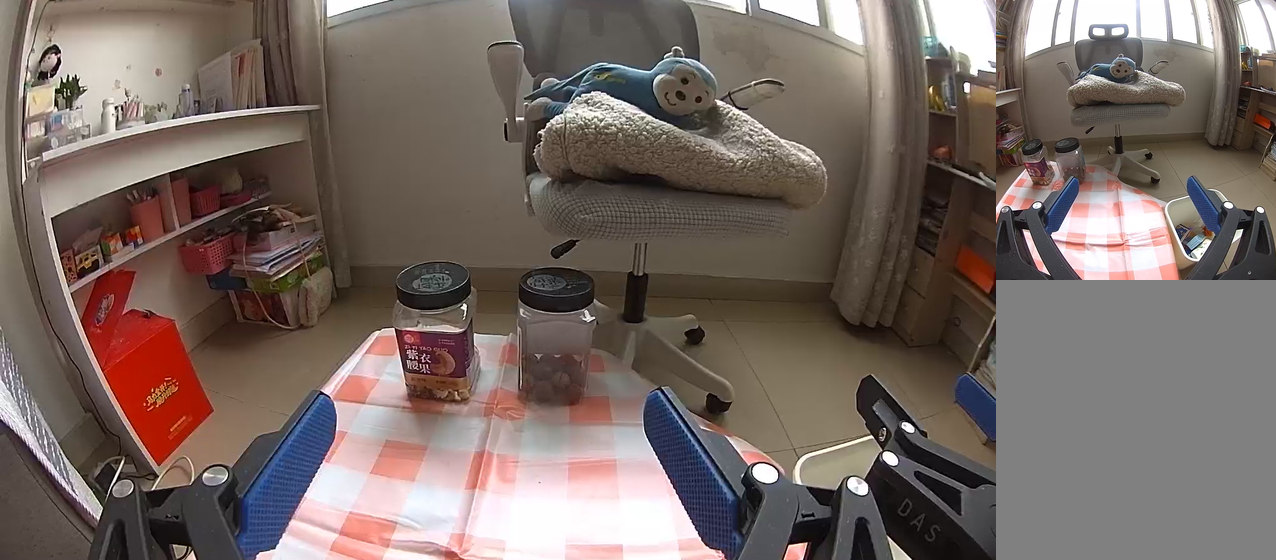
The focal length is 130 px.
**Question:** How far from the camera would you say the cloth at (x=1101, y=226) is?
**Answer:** 29.6 cm

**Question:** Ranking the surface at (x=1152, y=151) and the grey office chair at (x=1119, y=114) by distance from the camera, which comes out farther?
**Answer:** the surface at (x=1152, y=151)

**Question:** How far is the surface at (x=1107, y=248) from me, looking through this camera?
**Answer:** 23.3 cm

